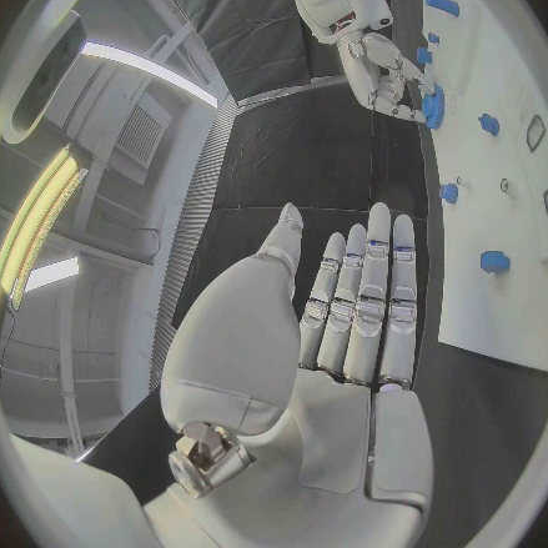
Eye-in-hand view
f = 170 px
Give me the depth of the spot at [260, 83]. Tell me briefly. Estimated at 96.9 cm.
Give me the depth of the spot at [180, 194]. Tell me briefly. Estimated at 148.9 cm.
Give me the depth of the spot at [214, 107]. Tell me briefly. Estimated at 154.4 cm.
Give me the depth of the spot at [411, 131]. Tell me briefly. Estimated at 52.9 cm.
